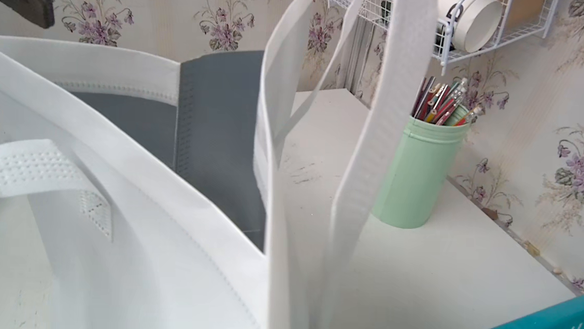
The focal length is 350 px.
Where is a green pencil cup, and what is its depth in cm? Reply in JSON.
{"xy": [428, 147], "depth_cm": 43.0}
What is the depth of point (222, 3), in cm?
69.0
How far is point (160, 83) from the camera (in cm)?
18.2
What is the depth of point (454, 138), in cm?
42.7
